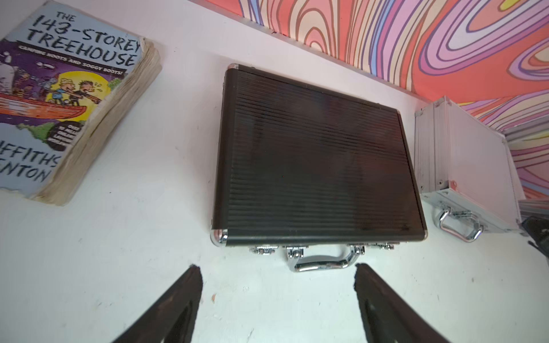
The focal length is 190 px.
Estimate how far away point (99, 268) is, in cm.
19.5
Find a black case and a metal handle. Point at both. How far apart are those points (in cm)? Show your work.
Black case: at (315, 181), depth ≈ 23.6 cm
Metal handle: at (469, 238), depth ≈ 39.0 cm
Gap across the image ≈ 36.7 cm
Depth gap = 39.0 - 23.6 = 15.4 cm
Distance = √(gap across the image² + depth gap²) = √(36.7² + 15.4²) = 39.8 cm
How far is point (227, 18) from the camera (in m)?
0.344
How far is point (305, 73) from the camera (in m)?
0.370
